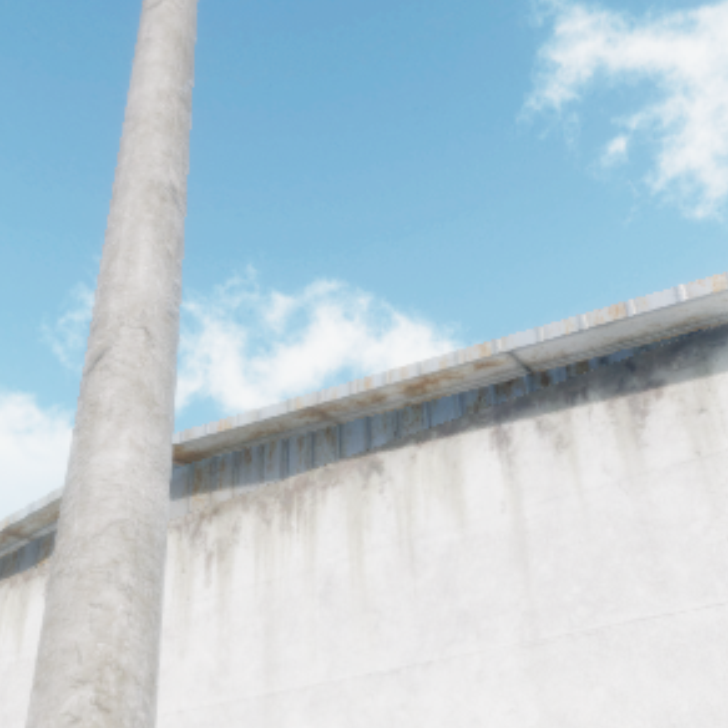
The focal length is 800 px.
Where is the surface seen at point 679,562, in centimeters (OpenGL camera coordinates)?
(290, -184, -689)

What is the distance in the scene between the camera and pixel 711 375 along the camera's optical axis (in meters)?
7.48

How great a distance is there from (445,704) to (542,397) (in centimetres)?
340

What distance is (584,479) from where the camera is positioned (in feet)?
25.7

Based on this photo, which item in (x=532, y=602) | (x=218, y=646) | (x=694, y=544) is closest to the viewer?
(x=694, y=544)

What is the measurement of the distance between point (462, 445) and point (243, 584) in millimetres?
3492

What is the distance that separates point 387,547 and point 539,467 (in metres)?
2.04

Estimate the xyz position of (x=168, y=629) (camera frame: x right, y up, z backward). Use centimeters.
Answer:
(-258, -362, -1067)

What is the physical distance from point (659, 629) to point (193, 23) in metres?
5.88

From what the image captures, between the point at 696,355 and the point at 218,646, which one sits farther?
the point at 218,646

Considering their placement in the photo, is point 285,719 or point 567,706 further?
point 285,719

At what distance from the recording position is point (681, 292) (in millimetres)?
7403

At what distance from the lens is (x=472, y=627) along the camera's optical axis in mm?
7907

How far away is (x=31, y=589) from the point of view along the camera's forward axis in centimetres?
1299

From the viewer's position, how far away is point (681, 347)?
7807 millimetres

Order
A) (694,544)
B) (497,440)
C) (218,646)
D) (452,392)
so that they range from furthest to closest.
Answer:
1. (218,646)
2. (452,392)
3. (497,440)
4. (694,544)

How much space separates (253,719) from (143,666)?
23.7 ft

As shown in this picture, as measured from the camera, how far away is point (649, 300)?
7.59m

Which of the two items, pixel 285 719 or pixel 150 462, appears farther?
pixel 285 719

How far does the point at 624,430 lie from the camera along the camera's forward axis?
7800 millimetres

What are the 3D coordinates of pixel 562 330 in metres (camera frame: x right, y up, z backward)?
(2.05, 0.30, -8.07)

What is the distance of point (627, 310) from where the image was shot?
25.2ft

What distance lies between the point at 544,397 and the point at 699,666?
3.24m
